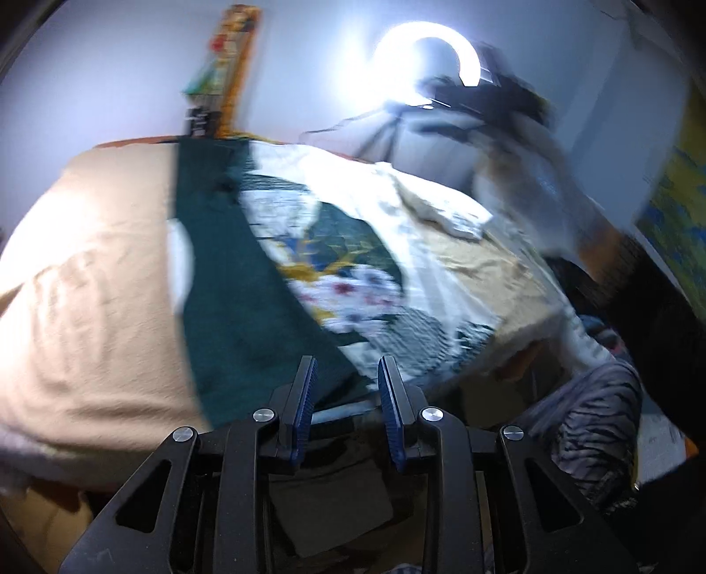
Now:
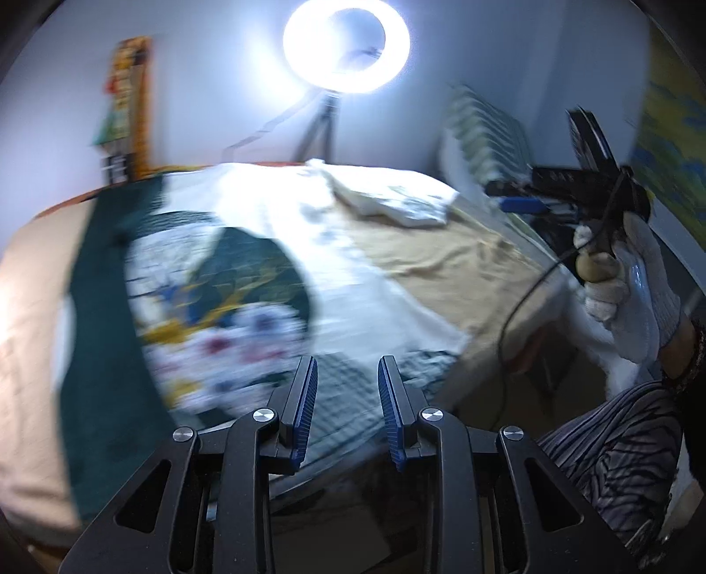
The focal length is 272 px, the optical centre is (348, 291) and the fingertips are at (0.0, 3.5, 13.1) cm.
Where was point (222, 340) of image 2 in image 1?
[345, 285]
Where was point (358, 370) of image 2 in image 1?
[437, 324]
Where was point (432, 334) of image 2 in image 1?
[478, 313]
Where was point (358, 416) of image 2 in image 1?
[441, 352]
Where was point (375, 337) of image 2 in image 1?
[444, 306]
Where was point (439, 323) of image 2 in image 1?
[482, 306]
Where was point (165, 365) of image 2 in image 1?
[304, 295]
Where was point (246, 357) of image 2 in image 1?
[366, 300]
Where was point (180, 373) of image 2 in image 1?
[318, 303]
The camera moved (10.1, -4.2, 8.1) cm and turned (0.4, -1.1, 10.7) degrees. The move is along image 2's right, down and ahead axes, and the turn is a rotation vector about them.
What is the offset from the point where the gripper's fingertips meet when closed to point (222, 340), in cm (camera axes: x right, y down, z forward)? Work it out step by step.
In image 1: (345, 285)
Lens distortion: too large to triangulate
Estimated depth: about 19.2 cm
Right of the camera: about -9.8 cm
Down from the camera: about 3.8 cm
Offset = (right, down, depth) - fingertips = (-9.8, 3.8, 19.2) - (0.0, 3.5, 13.1) = (-9.8, 0.3, 6.1) cm
Is that point where the fingertips would close? no
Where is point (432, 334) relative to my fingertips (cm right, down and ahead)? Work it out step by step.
In image 1: (478, 313)
Lens distortion: too large to triangulate
Estimated depth: about 25.1 cm
Right of the camera: about 8.2 cm
Down from the camera: about 4.1 cm
Offset = (right, down, depth) - fingertips = (8.2, 4.1, 25.1) - (0.0, 3.5, 13.1) = (8.2, 0.6, 12.0) cm
Is that point where the fingertips would close? no
